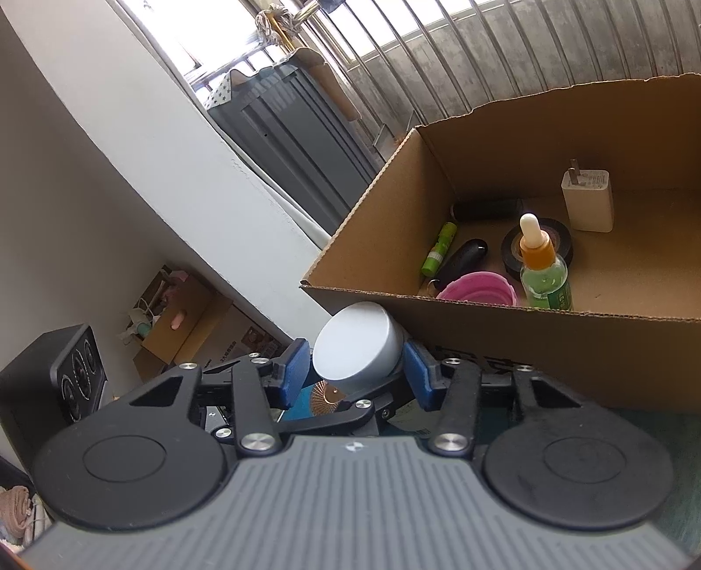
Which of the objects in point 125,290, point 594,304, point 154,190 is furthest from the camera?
point 125,290

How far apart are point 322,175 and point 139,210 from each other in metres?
0.70

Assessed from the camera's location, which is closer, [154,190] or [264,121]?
[154,190]

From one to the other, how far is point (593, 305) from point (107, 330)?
156.7 cm

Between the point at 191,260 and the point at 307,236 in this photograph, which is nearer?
the point at 191,260

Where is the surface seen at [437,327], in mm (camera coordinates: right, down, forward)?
(45, 29, 175)

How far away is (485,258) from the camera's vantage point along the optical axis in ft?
1.03

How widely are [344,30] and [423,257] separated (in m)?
1.91

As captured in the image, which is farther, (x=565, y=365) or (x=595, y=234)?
(x=595, y=234)

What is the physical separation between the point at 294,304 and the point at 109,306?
33.45 inches

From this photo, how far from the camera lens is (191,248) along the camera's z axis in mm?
855

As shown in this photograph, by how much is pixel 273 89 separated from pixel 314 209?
0.50 m

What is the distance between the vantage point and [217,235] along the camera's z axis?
91.0 centimetres

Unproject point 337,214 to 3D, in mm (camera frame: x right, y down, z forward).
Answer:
(-74, -244, 1304)

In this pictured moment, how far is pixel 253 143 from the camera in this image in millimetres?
1042

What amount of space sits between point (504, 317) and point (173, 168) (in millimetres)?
941

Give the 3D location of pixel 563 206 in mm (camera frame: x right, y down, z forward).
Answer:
(214, -70, 285)

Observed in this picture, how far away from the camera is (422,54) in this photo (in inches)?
57.48

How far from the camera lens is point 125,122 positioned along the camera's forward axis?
0.68 m

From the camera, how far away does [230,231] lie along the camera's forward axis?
3.083ft

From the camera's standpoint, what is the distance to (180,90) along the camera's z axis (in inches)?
31.06

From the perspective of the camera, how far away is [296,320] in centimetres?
110.8

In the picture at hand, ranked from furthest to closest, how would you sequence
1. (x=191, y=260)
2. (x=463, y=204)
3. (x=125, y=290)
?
(x=125, y=290) → (x=191, y=260) → (x=463, y=204)
